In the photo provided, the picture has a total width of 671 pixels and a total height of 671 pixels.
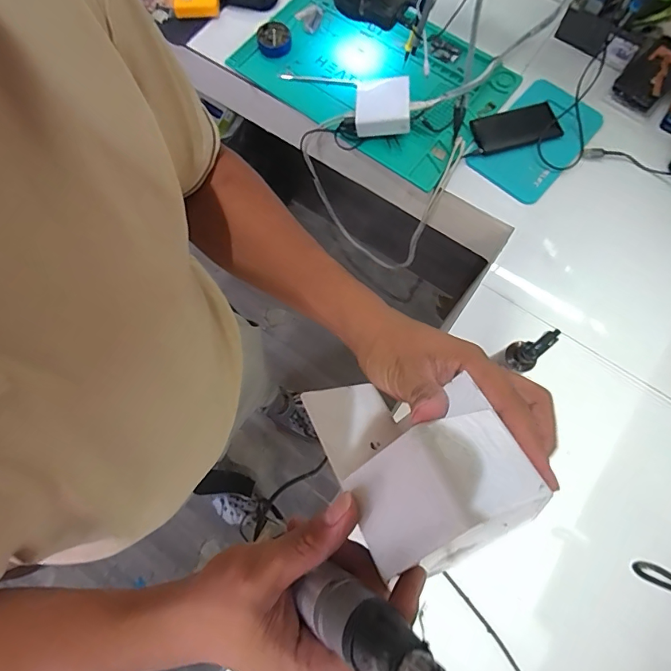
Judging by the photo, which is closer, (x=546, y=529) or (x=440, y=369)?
(x=440, y=369)

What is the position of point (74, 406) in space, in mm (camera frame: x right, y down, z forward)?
(-137, 37, 229)

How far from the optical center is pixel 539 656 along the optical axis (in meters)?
0.535

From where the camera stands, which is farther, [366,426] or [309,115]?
[309,115]

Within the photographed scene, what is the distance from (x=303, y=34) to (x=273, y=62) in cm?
7.8

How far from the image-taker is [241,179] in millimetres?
388

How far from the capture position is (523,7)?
0.862 meters

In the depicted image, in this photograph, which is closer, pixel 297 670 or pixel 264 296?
pixel 297 670

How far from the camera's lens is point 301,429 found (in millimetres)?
1341

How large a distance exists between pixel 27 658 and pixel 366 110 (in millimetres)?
767

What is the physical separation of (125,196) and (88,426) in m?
0.128

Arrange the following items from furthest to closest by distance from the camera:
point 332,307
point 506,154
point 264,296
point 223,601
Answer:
point 264,296, point 506,154, point 332,307, point 223,601

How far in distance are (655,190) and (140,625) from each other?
0.882 meters

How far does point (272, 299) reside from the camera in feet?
4.907

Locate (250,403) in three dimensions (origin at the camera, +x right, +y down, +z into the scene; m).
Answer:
(-0.134, 0.107, 0.688)

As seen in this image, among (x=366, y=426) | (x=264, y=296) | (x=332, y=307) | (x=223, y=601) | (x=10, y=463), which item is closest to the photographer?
(x=10, y=463)

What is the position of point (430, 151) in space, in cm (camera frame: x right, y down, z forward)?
(15.8, -30.7, 72.9)

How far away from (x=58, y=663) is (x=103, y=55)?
33.9cm

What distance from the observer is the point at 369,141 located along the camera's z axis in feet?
2.398

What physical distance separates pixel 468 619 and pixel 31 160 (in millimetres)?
641

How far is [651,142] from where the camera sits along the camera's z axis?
29.90 inches

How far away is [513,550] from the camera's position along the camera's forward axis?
1.848 ft

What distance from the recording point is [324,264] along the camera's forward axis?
14.30 inches
